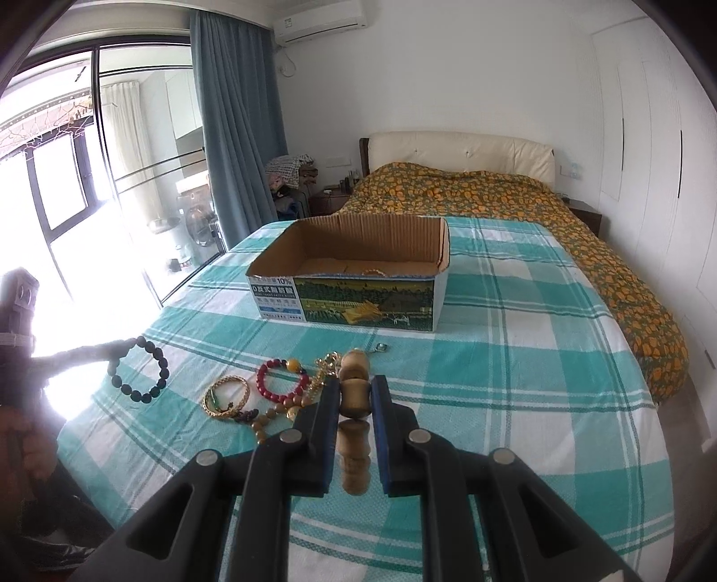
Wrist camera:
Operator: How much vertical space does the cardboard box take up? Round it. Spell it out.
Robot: eight centimetres
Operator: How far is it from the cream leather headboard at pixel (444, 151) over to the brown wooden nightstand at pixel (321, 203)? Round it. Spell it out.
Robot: one hundred twenty-two centimetres
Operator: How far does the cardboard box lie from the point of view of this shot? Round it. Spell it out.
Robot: forty-nine centimetres
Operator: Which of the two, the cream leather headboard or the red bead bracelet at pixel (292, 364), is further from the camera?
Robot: the cream leather headboard
